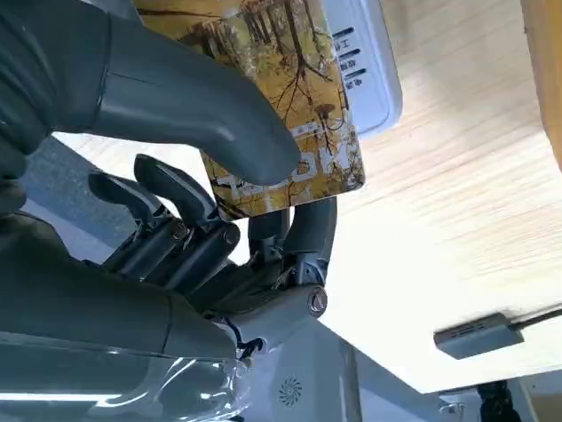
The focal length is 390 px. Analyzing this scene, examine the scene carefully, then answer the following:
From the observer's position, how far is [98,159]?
20.7cm

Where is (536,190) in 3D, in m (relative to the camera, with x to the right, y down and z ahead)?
(0.152, -0.012, 0.222)

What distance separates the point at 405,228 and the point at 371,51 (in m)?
0.148

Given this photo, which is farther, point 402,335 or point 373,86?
point 402,335

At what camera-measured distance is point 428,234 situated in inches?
10.09

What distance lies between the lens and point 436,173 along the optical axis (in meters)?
0.212

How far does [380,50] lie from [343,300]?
0.239 m

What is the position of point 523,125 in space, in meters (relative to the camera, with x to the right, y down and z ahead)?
(0.121, -0.042, 0.186)

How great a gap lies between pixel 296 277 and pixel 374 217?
0.397ft

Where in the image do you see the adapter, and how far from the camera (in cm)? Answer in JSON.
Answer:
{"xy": [479, 337], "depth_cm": 35.3}

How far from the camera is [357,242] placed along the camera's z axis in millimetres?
262

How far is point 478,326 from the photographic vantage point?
0.352 m

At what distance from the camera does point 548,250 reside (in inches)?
10.68

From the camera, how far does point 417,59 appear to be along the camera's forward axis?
0.161 meters

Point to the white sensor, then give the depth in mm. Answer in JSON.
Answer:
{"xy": [373, 65], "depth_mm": 133}

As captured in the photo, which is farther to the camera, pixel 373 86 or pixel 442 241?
pixel 442 241

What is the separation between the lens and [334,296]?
32.1 centimetres

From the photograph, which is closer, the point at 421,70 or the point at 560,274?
the point at 421,70

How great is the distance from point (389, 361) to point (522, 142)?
0.315 meters

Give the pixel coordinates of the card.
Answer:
(287, 95)
